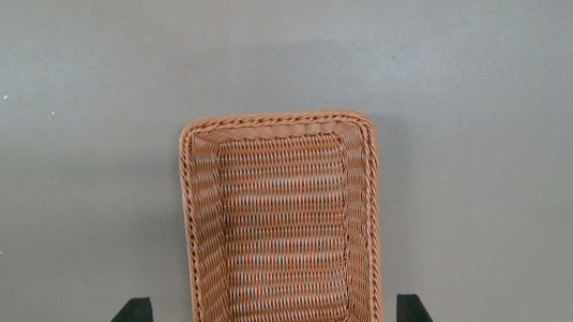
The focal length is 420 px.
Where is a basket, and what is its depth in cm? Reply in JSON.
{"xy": [280, 187], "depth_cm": 57.0}
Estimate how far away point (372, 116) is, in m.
0.560
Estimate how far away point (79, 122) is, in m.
0.574
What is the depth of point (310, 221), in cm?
57.4
